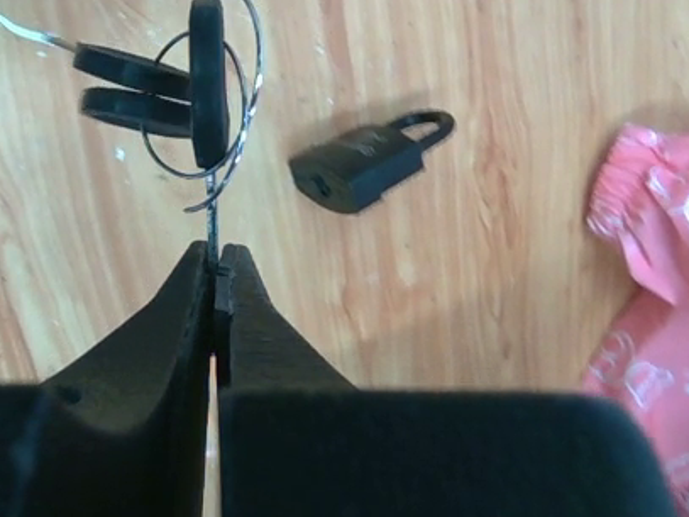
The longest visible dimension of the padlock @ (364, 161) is 3.4in.
